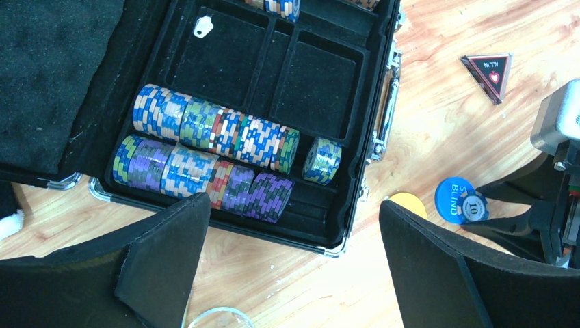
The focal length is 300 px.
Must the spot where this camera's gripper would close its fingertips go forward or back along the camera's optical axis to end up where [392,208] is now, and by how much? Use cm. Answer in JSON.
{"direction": "back", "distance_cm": 2.0}

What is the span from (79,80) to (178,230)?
17.4 cm

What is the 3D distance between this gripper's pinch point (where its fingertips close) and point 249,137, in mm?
101

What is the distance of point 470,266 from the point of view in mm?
72

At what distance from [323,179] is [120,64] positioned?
0.185 meters

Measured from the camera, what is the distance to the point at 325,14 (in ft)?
0.998

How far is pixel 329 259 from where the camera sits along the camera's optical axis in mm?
282

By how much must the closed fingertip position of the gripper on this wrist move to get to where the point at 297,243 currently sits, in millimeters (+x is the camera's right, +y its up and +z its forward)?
(3, -44, 91)

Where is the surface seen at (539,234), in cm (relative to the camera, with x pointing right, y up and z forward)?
(17.5, -4.8, 20.9)

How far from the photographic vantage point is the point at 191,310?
0.822 ft

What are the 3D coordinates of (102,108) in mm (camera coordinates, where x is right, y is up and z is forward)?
(-144, 44, 218)

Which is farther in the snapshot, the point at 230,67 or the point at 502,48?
the point at 502,48

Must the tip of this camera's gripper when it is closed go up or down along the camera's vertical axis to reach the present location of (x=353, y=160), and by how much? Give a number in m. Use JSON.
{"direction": "up", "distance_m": 0.024}

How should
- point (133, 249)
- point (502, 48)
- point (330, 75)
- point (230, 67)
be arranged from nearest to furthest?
point (133, 249), point (230, 67), point (330, 75), point (502, 48)

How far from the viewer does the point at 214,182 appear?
22.3 cm

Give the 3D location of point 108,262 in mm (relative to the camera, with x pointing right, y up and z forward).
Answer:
(-45, -23, 70)

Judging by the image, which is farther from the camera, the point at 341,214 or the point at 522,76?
the point at 522,76

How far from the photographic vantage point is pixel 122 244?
0.082 m

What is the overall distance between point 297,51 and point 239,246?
19.7cm

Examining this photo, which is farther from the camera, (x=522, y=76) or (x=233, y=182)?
(x=522, y=76)

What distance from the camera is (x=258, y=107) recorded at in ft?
0.919

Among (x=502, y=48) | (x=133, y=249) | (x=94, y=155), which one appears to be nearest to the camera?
(x=133, y=249)

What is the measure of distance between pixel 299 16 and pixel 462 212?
0.873 feet

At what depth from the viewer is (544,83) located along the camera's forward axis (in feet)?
1.219

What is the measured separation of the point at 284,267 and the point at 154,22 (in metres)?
0.238

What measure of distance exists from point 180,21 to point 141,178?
0.143 m

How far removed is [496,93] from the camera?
343mm
